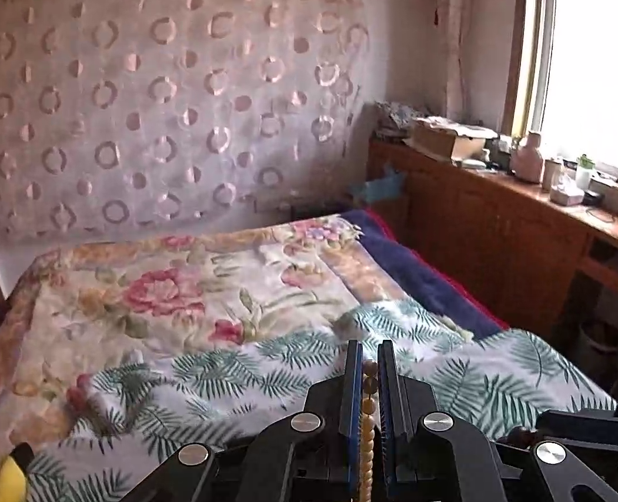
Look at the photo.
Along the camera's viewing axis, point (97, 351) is 77.7 cm out.
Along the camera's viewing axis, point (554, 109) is 151.4 cm out.
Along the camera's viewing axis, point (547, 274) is 120.5 cm out.
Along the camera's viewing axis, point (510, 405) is 33.8 cm out.
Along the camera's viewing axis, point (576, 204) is 118.8 cm out.
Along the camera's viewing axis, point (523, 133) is 168.2 cm out.
